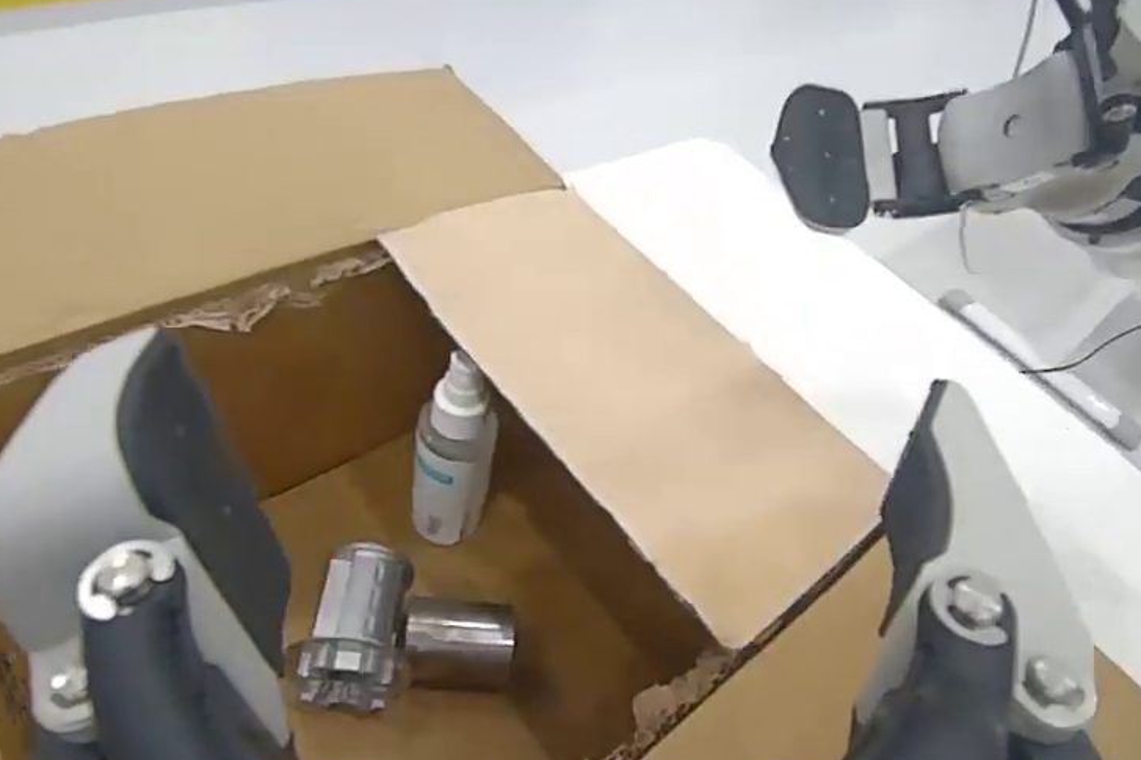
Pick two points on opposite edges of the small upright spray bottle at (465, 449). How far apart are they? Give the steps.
True size ≈ 3.8 cm
Endpoints: (414, 442), (493, 454)
Size in pixels = √((493 - 414)² + (454 - 442)²) = 80 px
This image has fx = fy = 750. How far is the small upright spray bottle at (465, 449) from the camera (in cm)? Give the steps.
Depth = focal length × true size / size in pixels = 750 × 3.8 / 80 = 35.6 cm
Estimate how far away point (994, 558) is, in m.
0.091
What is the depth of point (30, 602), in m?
0.077
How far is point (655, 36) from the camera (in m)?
2.509
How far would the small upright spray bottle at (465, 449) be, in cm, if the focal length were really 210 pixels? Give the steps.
Depth = focal length × true size / size in pixels = 210 × 3.8 / 80 = 10.0 cm
